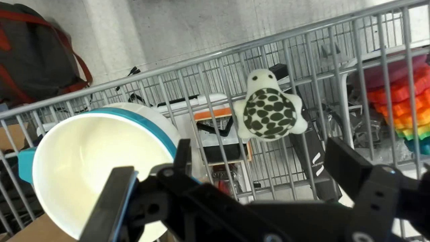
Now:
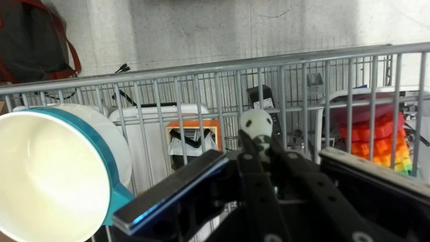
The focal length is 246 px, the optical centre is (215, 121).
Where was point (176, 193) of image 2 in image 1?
on the gripper
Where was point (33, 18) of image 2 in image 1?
[39, 36]
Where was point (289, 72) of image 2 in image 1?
[303, 46]
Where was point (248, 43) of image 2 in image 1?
[254, 25]
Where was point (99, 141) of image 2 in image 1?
[158, 130]
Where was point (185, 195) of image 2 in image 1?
on the gripper
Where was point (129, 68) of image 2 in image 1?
[139, 71]
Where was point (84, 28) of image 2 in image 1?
[88, 38]
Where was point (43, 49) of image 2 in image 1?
[54, 65]
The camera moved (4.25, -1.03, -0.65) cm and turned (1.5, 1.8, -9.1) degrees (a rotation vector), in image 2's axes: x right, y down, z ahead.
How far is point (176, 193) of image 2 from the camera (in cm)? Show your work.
Match in image 1: it moves with the camera, so can't triangulate
Depth ≈ 9.8 cm
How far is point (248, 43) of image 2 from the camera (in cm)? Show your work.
Match in image 1: (254, 25)
Lens distortion: small
Without the rotation = (254, 25) rotated by (-1.5, -1.8, 9.1) degrees = (260, 39)
Shift in x = 260 − 248 = 12 px
Pixels from centre = 260 − 215 = 45 px
Depth = (focal length × move right − pixels from centre × move ahead) / shift = (246 × 4.25 − 45 × (-0.65)) / 12 = (1045.5 − (-29.25)) / 12 = 1074.75 / 12 = 89.6 cm
